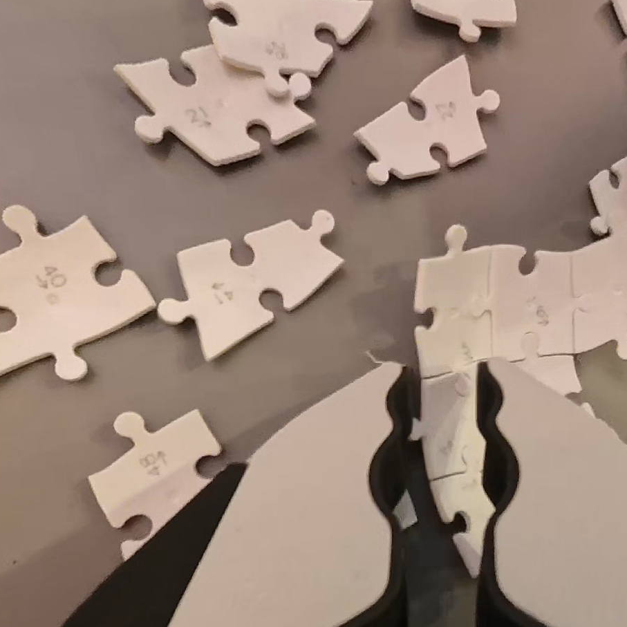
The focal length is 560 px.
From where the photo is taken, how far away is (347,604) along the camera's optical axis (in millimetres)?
66

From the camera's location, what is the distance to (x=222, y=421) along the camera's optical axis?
0.137 meters

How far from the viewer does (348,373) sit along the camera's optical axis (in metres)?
0.143

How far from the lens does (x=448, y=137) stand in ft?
0.520

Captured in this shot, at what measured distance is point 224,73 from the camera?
0.502ft

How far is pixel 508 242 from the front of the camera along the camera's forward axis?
0.157m

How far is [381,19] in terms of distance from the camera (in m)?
0.165

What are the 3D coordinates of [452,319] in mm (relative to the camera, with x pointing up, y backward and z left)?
(-2, -140, -36)

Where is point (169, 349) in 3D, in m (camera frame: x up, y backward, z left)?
(-0.010, -0.139, 0.031)

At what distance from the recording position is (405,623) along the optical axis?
70 mm

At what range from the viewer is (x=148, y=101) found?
0.147 metres
